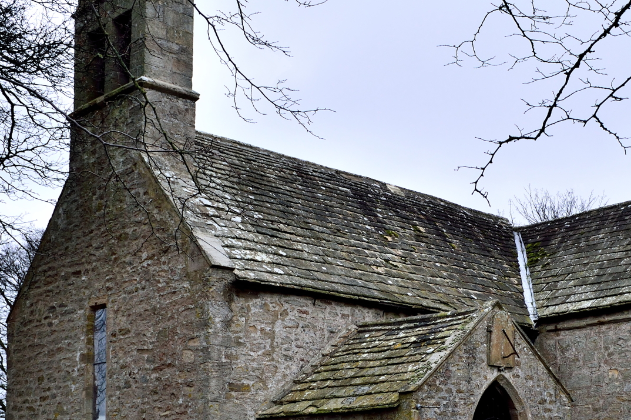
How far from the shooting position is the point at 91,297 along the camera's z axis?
1817cm

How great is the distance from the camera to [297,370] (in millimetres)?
15940

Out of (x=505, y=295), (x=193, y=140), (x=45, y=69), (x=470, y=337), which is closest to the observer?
(x=45, y=69)

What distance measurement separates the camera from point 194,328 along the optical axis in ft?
50.6

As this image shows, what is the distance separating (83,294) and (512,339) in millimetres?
8689

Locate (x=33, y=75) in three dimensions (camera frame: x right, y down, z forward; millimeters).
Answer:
(-2326, -1106, 8084)

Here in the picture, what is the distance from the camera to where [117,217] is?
58.8ft

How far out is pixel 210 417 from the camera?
14.8 m

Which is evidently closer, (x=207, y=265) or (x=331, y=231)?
(x=207, y=265)

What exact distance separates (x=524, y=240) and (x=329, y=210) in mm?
7077

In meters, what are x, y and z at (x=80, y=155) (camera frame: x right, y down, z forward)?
(-4.71, -1.06, 19.37)

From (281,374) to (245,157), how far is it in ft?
19.3

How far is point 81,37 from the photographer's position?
18.7 metres

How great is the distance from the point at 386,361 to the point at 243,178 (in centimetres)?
612

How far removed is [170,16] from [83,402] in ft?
24.6

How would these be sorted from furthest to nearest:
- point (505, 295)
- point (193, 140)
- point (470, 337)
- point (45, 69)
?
point (505, 295)
point (193, 140)
point (470, 337)
point (45, 69)

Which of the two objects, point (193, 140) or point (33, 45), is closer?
point (33, 45)

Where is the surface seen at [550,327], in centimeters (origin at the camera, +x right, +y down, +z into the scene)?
(533, 267, 2017)

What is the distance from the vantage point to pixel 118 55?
7.12m

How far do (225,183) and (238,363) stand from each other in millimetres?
4290

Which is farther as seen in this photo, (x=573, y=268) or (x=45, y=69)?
(x=573, y=268)

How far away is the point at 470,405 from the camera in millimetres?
13282

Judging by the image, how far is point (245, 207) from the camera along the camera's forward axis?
696 inches
